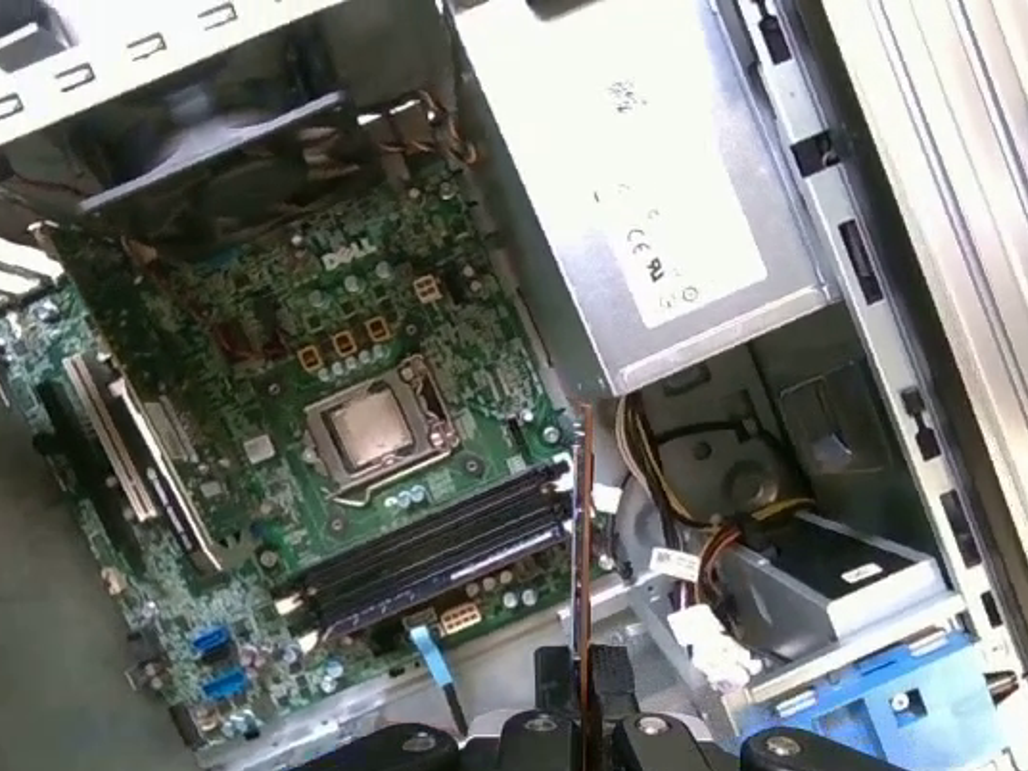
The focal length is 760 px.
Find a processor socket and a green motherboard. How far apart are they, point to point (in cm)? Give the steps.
Processor socket: at (386, 426), depth ≈ 37.9 cm
Green motherboard: at (330, 378), depth ≈ 38.0 cm
Offset across the image ≈ 3.7 cm
Depth offset = 38.0 - 37.9 = 0.1 cm
Straight-line distance = sqrt(offset across the image^2 + depth offset^2) = sqrt(3.7^2 + 0.1^2) = 3.7 cm
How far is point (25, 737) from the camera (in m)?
0.293
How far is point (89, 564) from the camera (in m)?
0.379
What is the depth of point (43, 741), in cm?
30.0
